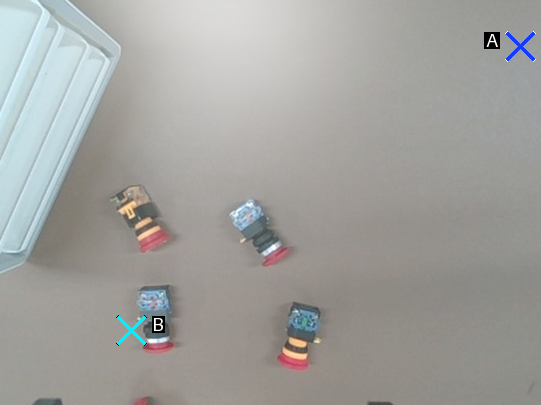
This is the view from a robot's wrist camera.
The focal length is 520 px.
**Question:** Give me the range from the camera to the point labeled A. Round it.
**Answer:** 62cm

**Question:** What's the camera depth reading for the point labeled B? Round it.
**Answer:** 63cm

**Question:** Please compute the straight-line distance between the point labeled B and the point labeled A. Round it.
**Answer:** 57cm

